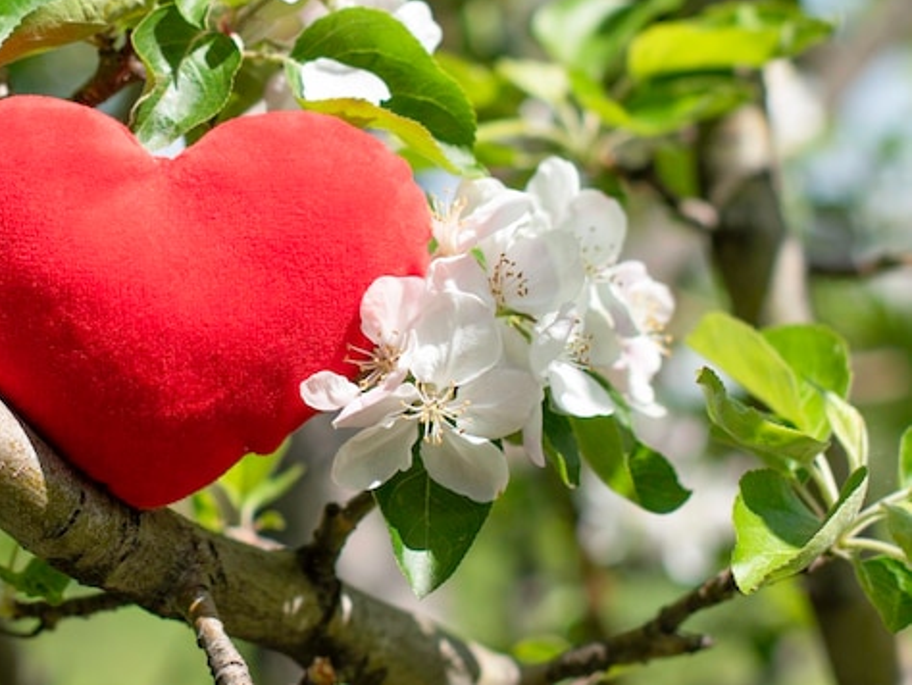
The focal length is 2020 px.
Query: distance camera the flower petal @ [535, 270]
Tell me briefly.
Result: The flower petal @ [535, 270] lies at roughly 44.2 cm from the camera.
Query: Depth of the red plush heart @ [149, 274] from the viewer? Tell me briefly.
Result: Seen from the camera, the red plush heart @ [149, 274] lies at a depth of 41.7 cm.
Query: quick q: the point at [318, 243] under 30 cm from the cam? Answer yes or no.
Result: No.
